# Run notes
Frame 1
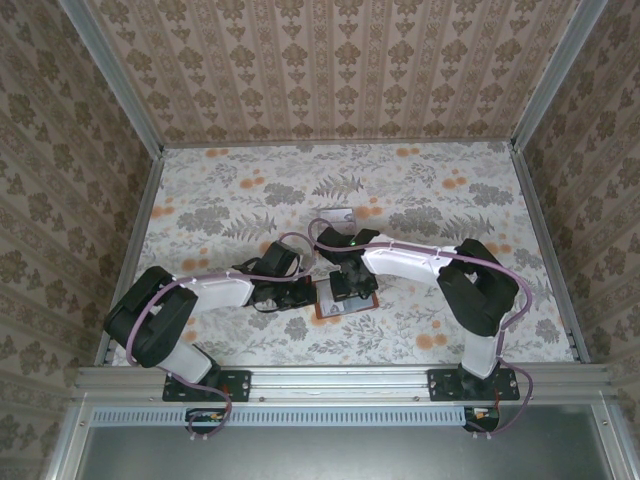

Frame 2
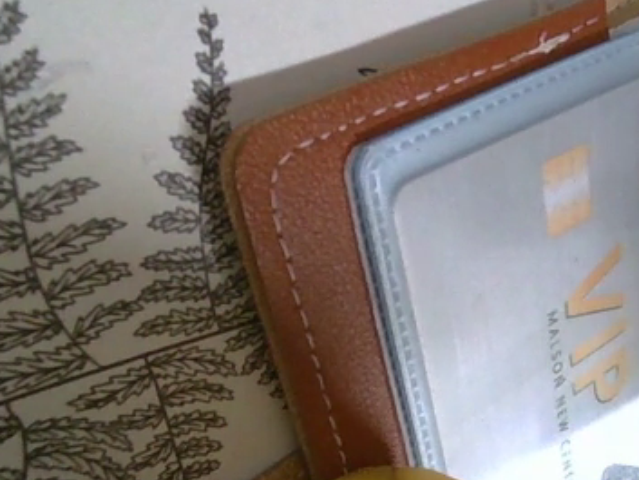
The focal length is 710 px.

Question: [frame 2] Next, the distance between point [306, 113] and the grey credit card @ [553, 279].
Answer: 44mm

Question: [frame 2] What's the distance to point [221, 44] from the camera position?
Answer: 71mm

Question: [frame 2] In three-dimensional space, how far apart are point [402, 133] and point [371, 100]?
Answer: 5mm

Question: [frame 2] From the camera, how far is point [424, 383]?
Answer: 87mm

